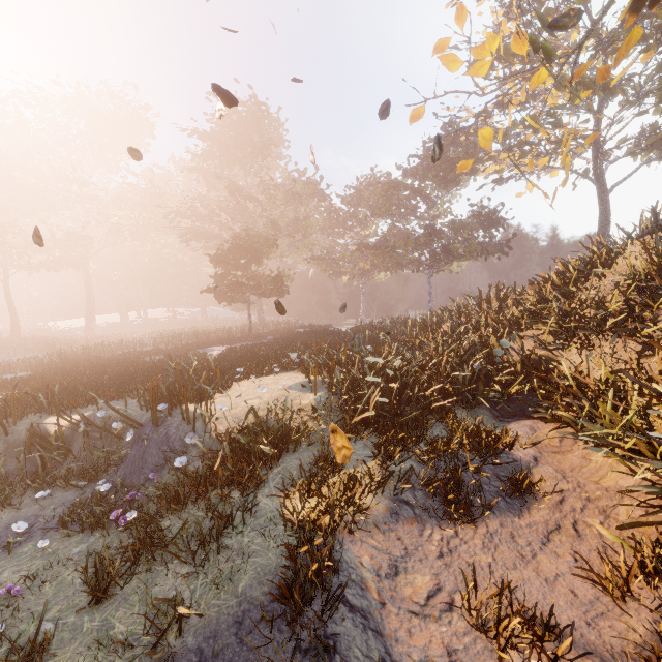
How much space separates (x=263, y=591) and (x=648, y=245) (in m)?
13.2

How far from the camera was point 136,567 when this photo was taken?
457cm

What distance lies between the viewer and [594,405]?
23.5 feet

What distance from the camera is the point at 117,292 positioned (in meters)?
72.7

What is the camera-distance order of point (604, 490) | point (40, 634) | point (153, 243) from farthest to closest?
point (153, 243) → point (604, 490) → point (40, 634)

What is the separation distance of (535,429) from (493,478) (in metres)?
2.45

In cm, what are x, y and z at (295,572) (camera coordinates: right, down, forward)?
(-40, 272, 373)

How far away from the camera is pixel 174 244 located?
62.7m

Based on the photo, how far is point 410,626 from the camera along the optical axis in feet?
12.5

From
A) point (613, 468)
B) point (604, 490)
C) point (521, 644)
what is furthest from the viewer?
point (613, 468)

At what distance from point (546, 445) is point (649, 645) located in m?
4.37

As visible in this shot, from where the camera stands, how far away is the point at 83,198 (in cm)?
4141

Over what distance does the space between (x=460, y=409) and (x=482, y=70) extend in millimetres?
9761

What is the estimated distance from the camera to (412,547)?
198 inches

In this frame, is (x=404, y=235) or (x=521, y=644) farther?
(x=404, y=235)

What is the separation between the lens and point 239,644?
3416mm

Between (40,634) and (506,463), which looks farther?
(506,463)

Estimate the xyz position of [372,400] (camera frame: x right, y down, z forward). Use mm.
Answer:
(1091, 1818, 8617)

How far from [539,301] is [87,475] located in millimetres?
13743

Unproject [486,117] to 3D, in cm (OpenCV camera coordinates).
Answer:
(1168, -1602, 2483)

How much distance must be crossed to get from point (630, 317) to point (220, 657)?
34.2 ft

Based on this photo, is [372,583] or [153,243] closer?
[372,583]

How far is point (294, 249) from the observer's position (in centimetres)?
4444
